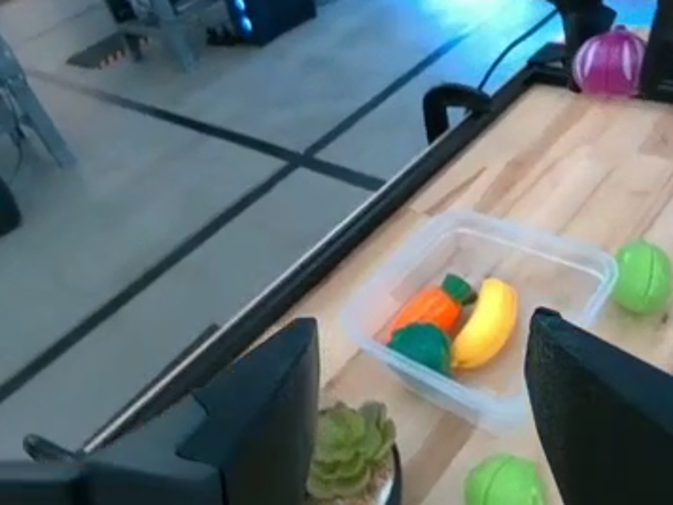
### What's the fingertip-to-target distance if the target is the carrot? In inches, please.
16 in

### Along the gripper's pointing direction, how far is the fingertip plane from the yellow banana? In inches, please.
13 in

### For alignment with the yellow banana, would you move the gripper left or right?
Right

